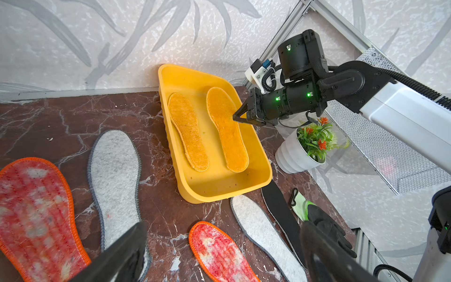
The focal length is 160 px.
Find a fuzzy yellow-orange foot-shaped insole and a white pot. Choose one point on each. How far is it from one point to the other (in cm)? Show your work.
Fuzzy yellow-orange foot-shaped insole: at (221, 108), depth ≈ 46.5 cm
White pot: at (293, 160), depth ≈ 49.8 cm
Difference across the image ≈ 27.0 cm
Depth difference = 49.8 - 46.5 = 3.3 cm
Straight-line distance = sqrt(difference across the image^2 + depth difference^2) = sqrt(27.0^2 + 3.3^2) = 27.2 cm
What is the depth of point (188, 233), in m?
0.304
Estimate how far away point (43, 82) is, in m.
0.310
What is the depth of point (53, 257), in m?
0.202
